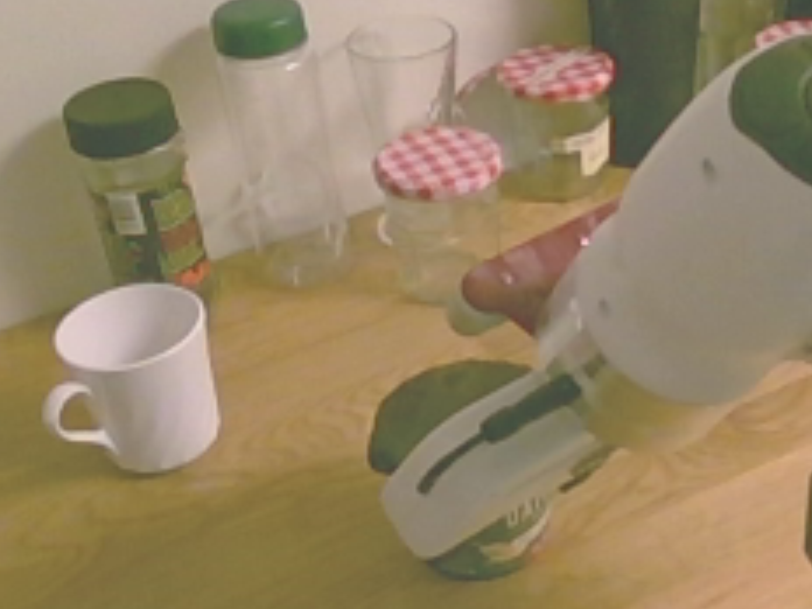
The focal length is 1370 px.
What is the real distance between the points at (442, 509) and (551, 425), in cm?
5.5
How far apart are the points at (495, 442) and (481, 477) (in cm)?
1.8
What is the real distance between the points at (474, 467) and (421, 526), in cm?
4.6
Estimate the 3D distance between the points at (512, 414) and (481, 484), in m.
0.03
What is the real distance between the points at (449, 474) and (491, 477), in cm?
1.6
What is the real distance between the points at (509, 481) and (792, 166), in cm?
18.1
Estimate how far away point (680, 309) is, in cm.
47.5
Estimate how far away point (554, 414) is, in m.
0.55
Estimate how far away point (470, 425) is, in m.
0.53
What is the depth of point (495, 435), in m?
0.52
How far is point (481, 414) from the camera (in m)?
0.54
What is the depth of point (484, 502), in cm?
53.9
